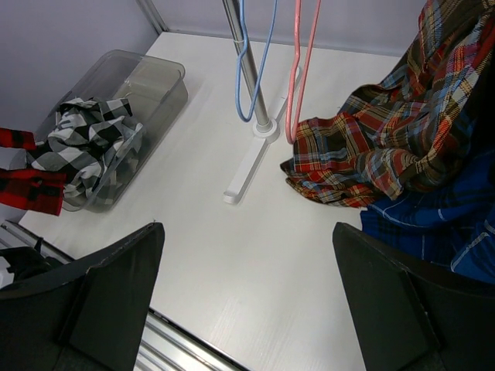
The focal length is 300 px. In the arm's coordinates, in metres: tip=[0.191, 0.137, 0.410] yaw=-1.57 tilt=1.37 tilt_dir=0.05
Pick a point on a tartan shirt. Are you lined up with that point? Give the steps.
Tartan shirt: pixel (397, 137)
Going straight down, the gripper lands at: (316, 313)
Offset right in the image: about 0.144 m
Offset up in the image: about 0.201 m
Image right, in the arm's axes = (cos(yaw), sin(yaw)) = (cos(-1.57), sin(-1.57)) = (0.001, -1.000)
Image up, in the arm's axes = (-sin(yaw), cos(yaw)) = (1.000, 0.001)
Move = offset right * image right + offset up * image up = 0.144 * (0.001, -1.000) + 0.201 * (1.000, 0.001) = (0.201, -0.144) m
Target = tip + move = (0.191, 0.137) + (0.201, -0.144) = (0.392, -0.007) m
Distance to move = sqrt(0.201^2 + (-0.144)^2) = 0.247 m
Lined up (within 0.02 m)? 0.247 >= 0.02, so no
